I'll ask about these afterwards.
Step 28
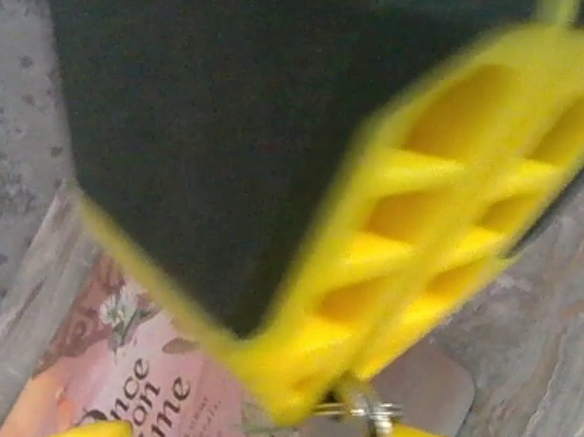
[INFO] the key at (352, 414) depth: 3.1 in
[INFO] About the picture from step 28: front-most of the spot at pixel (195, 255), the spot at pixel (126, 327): the spot at pixel (195, 255)
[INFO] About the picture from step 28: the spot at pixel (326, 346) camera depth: 2.5 in
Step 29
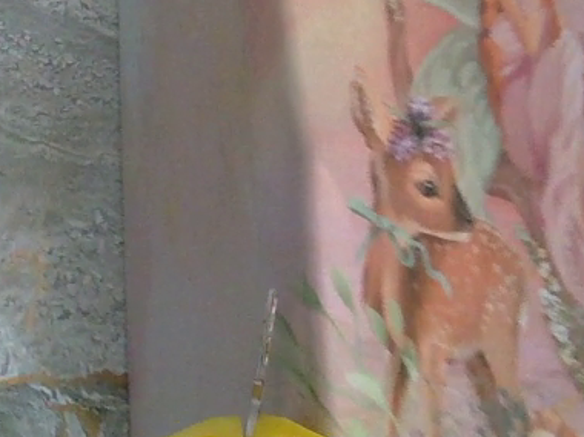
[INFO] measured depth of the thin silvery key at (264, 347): 4.1 in
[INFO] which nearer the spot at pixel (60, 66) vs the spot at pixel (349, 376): the spot at pixel (349, 376)
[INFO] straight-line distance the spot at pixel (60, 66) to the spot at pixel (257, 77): 3.4 in
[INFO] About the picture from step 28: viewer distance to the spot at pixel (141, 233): 2.5 in
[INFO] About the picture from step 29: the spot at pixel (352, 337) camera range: 3.9 in
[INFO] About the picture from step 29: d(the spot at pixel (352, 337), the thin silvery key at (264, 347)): 0.6 in
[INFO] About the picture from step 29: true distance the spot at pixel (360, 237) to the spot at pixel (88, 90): 4.2 in
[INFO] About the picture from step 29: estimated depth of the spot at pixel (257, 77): 4.4 in
